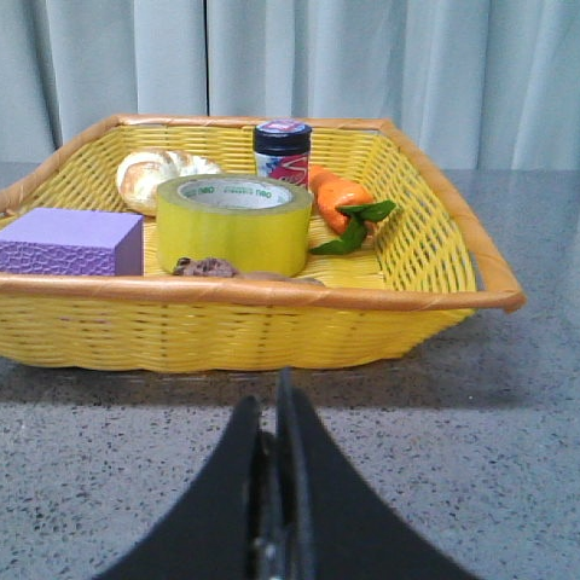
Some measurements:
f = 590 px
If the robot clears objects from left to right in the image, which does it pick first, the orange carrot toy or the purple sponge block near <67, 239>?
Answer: The purple sponge block.
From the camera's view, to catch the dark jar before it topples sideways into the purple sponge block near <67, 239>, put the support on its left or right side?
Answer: Left.
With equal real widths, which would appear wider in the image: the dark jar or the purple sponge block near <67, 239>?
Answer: The purple sponge block.
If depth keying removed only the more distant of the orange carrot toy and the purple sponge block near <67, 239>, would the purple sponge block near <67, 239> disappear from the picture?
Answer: No.
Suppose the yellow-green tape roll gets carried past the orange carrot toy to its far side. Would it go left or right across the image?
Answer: Right.
